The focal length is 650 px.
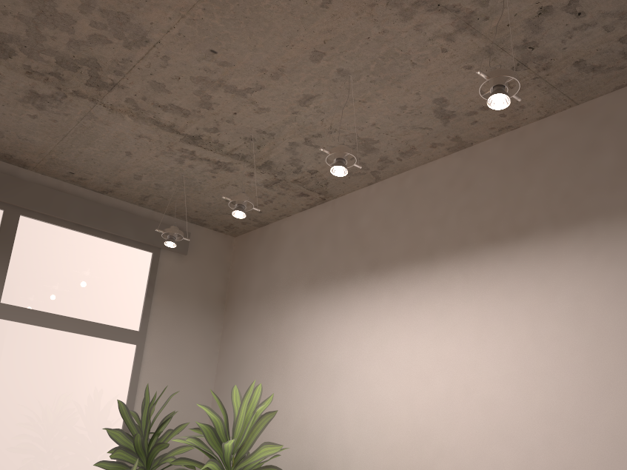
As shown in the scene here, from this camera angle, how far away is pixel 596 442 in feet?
7.92

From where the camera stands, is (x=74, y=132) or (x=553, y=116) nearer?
(x=553, y=116)

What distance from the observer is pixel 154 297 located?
188 inches

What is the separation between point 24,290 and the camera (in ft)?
14.0

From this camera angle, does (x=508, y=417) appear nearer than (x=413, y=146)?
Yes

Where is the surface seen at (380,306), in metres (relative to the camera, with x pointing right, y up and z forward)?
(0.38, -0.40, 3.65)

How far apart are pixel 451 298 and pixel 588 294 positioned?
2.46 feet

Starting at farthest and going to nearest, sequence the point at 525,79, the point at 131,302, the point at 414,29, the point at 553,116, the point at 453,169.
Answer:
1. the point at 131,302
2. the point at 453,169
3. the point at 553,116
4. the point at 525,79
5. the point at 414,29

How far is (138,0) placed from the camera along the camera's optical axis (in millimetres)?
2663

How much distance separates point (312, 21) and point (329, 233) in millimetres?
1805

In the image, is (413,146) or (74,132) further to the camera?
(74,132)

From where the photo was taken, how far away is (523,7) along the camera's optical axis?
2431 millimetres

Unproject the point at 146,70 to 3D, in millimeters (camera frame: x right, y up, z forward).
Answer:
(-770, 752, 3131)

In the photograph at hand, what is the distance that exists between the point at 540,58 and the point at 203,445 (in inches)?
91.0

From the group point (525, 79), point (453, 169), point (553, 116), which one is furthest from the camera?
point (453, 169)

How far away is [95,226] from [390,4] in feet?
9.37

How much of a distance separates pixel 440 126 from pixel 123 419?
260cm

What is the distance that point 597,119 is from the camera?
113 inches

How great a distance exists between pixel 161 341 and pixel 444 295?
2.34 m

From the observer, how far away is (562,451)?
8.25ft

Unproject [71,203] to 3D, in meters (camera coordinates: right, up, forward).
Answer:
(-1.64, 0.21, 4.52)

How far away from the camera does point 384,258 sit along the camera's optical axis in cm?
374

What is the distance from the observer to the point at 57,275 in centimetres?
440
